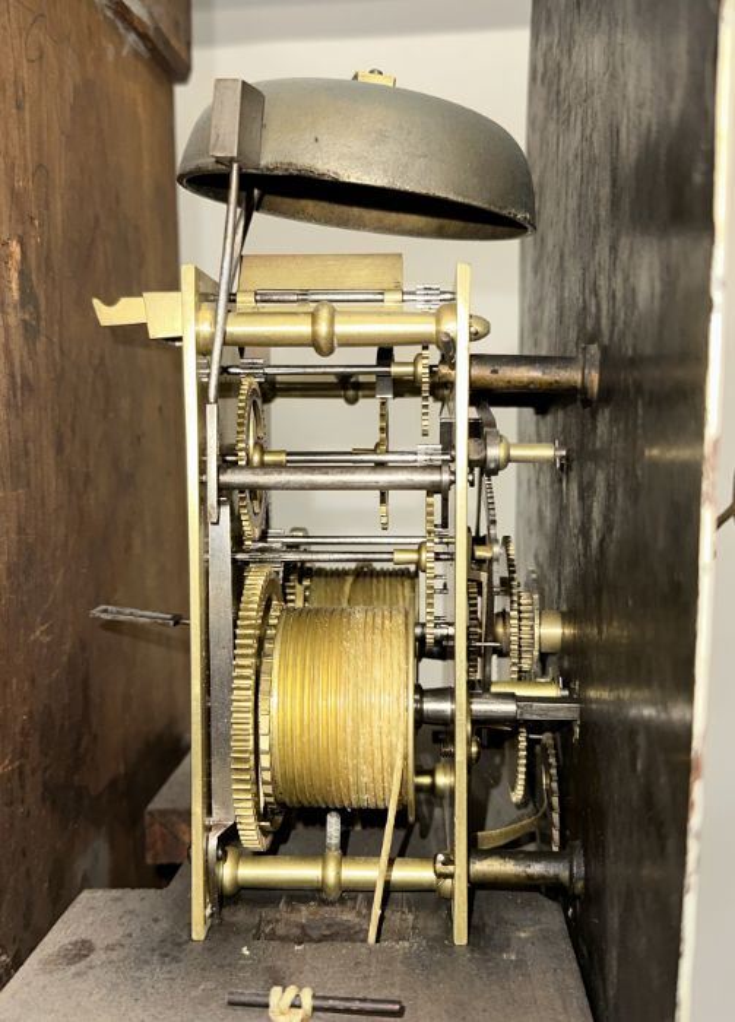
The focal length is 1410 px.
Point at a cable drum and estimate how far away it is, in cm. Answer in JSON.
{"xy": [342, 705], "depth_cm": 35.8}
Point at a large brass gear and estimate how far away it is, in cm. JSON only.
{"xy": [246, 705], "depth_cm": 35.4}
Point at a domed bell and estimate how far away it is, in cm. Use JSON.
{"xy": [374, 161], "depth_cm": 34.0}
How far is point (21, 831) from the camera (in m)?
0.387
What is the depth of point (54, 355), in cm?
41.1
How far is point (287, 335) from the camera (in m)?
0.354
